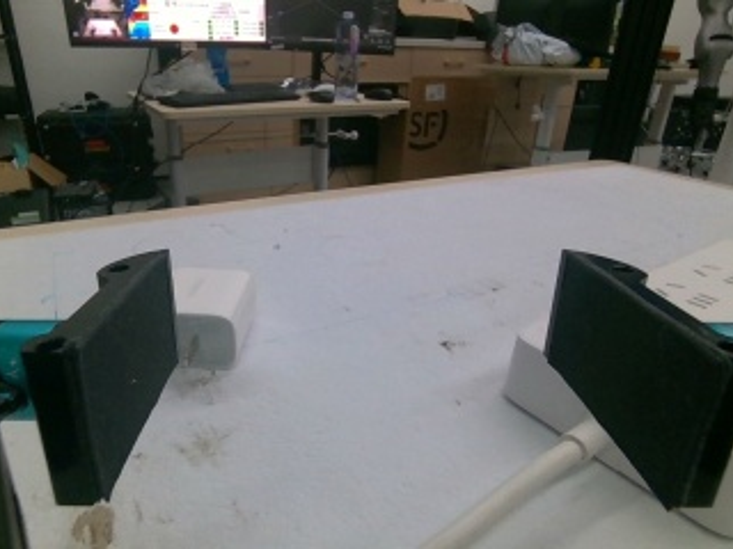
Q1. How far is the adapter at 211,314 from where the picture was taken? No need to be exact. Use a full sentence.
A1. The estimated depth of the adapter at 211,314 from the camera is 0.21m.

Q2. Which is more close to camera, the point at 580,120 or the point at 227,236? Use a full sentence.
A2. From the camera's viewpoint, the closer of the point at 580,120 and the point at 227,236 is the point at 227,236.

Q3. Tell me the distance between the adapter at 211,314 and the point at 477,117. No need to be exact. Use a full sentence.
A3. The distance from the adapter at 211,314 to the point at 477,117 is 2.78m.

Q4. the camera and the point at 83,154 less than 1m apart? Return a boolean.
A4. false

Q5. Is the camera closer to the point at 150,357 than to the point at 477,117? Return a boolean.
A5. true

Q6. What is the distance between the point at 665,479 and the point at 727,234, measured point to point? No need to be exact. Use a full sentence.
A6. The straight-line distance between the point at 665,479 and the point at 727,234 is 0.44m.

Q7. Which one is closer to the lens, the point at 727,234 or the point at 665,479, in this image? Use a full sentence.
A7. Looking at the point at 727,234 and the point at 665,479, the camera sits closer to the point at 665,479.

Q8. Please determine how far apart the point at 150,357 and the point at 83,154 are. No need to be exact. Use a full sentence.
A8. A string stretched from the point at 150,357 to the point at 83,154 would measure 2.78m.

